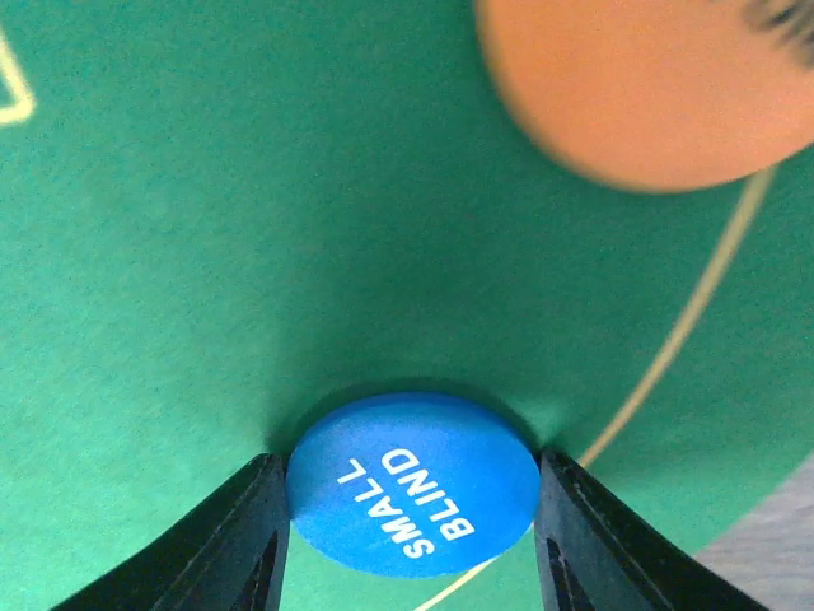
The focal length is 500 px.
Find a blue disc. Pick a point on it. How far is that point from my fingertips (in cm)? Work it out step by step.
Where the fingertips would meet: at (412, 484), depth ≈ 9.5 cm
Blue disc: at (407, 499), depth ≈ 9.1 cm
Ahead = object depth − fingertip depth = 9.1 − 9.5 = -0.4 cm
Right of the fingertips ≈ -0.1 cm
Down from the fingertips ≈ 0.1 cm
Total distance = √(ahead² + right² + down²) = √((-0.4)² + (-0.1)² + 0.1²) = 0.4 cm
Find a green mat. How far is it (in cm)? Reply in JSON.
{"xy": [191, 255], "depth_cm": 7.4}
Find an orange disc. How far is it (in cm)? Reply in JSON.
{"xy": [636, 83], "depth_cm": 5.8}
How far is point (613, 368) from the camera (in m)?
0.081
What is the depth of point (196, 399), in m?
0.088
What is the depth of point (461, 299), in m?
0.075
